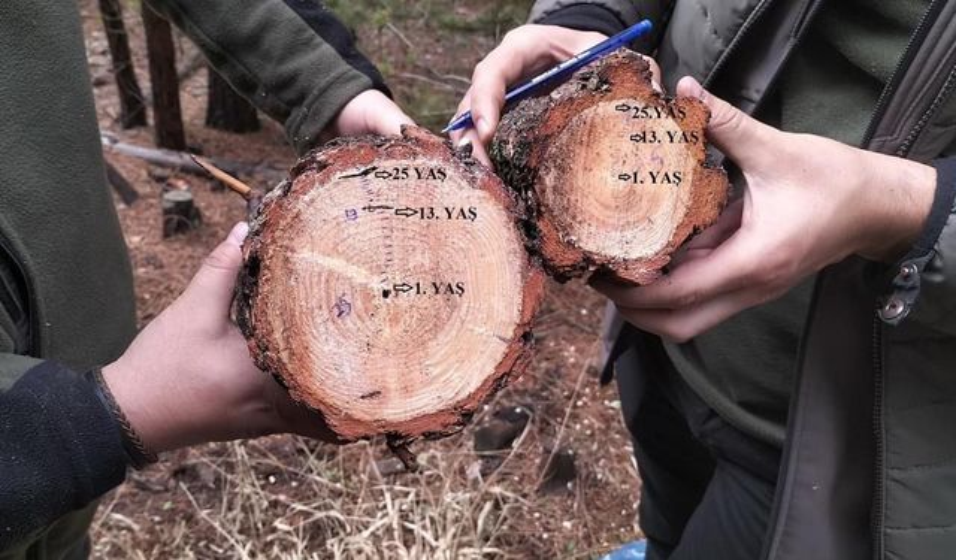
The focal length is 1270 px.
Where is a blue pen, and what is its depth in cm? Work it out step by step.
Pixel: (562, 69)
Endpoints: (442, 132), (650, 23)
Apparent span = sqrt((650 - 442)^2 + (132 - 23)^2) = 235 px
True span: about 14.0 cm
Distance from the camera = focal length * true span / apparent span = 1270 * 14.0 / 235 = 75.7 cm
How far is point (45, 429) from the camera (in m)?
0.606
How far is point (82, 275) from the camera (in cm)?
73.9
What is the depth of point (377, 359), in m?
0.604
